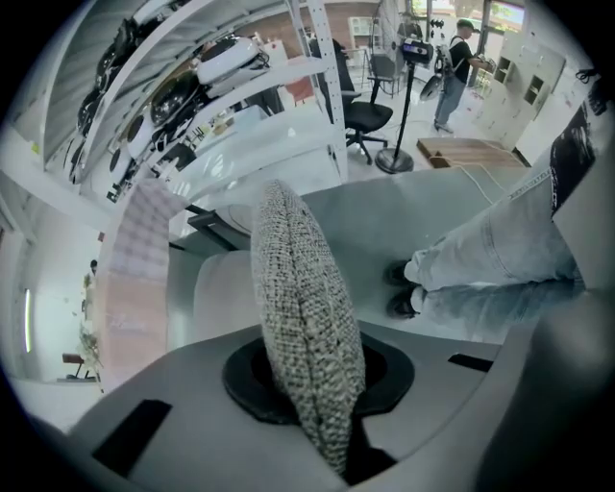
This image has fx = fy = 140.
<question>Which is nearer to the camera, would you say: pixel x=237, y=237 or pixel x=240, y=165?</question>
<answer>pixel x=240, y=165</answer>
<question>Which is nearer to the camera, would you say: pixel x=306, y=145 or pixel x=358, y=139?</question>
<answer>pixel x=306, y=145</answer>
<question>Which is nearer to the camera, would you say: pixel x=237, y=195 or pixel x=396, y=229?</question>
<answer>pixel x=396, y=229</answer>
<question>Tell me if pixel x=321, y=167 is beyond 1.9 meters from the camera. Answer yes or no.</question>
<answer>no</answer>
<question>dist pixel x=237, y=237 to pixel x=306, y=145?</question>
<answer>0.791 meters</answer>
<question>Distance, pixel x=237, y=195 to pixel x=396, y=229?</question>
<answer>1.480 meters</answer>
